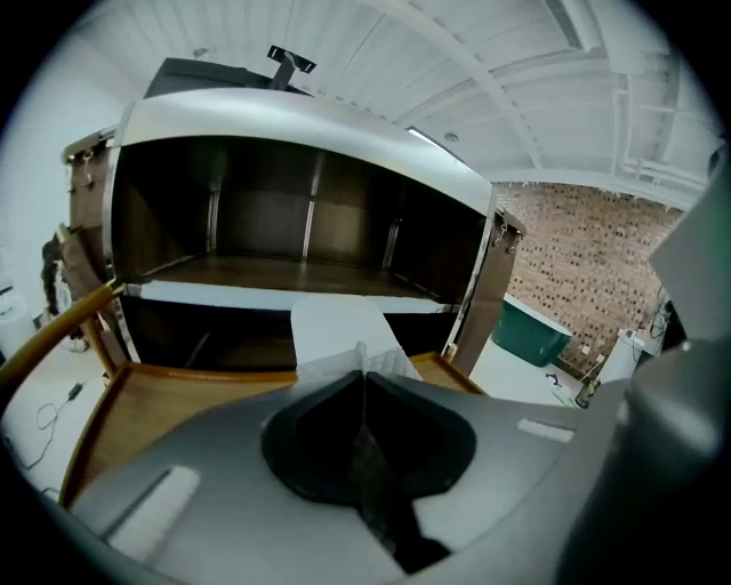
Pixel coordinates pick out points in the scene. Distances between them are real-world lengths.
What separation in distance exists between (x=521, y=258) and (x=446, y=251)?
2.81 meters

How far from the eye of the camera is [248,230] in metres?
0.53

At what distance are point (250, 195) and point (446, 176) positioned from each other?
60.2 cm

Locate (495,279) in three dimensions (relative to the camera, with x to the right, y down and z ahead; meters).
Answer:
(0.396, -0.032, 0.451)

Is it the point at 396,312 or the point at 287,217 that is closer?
the point at 396,312

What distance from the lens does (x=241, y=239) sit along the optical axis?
52.9 centimetres

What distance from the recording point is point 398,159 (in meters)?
0.23

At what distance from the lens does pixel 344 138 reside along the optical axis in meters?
0.19

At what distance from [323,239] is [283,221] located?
6.40 inches

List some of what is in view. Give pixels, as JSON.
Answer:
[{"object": "slipper", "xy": [339, 335]}]

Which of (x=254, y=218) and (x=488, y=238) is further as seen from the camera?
(x=254, y=218)

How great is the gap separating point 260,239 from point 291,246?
0.380 feet

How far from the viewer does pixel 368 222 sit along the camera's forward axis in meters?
0.68

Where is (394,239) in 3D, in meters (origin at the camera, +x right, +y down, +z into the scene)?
(0.131, -0.224, 0.736)

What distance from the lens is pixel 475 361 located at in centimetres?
59.3

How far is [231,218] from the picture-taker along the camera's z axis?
0.49 meters

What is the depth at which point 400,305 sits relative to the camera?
373mm

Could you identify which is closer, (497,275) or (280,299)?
(280,299)
